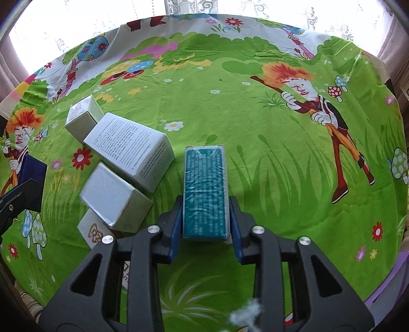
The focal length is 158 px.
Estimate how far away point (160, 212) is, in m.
0.12
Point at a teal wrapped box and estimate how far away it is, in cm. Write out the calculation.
Position in the image: (205, 178)
Edge pixels: (183, 193), (228, 193)
Span in pixels = 228 - 183 = 45 px
True span ≈ 3.0 cm
Depth = focal length * true span / span in pixels = 158 * 3.0 / 45 = 10.5 cm
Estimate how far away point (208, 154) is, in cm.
11.6
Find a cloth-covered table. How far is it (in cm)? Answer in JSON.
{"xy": [255, 123], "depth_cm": 16.7}
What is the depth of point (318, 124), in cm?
16.8
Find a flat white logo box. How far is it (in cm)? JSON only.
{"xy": [93, 232], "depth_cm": 9.8}
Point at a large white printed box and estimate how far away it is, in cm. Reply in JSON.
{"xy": [130, 148], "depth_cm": 11.0}
